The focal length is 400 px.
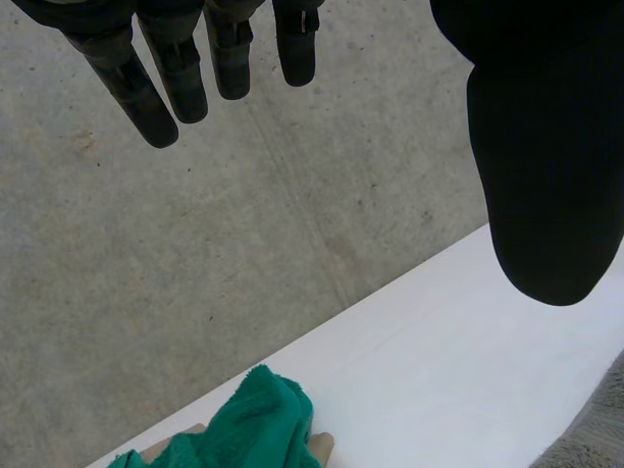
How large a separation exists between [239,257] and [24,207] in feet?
0.976

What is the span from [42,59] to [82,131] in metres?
0.105

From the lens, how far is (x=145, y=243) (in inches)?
22.86

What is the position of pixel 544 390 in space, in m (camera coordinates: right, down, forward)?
(0.187, 0.125, 0.318)

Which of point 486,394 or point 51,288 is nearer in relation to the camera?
point 486,394

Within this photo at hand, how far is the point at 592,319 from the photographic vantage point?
37.7 centimetres

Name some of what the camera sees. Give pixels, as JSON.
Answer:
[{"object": "green cloth", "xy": [248, 429]}]

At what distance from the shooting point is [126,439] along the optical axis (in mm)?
577

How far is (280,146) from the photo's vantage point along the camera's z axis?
2.109 ft

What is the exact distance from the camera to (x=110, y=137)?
56.6 centimetres

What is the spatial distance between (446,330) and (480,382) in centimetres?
11.1

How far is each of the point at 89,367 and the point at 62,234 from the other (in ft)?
0.631

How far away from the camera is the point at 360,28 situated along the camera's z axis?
0.685m

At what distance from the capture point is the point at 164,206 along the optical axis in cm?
58.9

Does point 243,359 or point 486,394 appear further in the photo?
point 243,359

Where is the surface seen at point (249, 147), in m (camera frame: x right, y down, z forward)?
(-0.098, -0.135, 0.627)

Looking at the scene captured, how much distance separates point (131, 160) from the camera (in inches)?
22.62

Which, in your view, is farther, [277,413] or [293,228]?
[293,228]
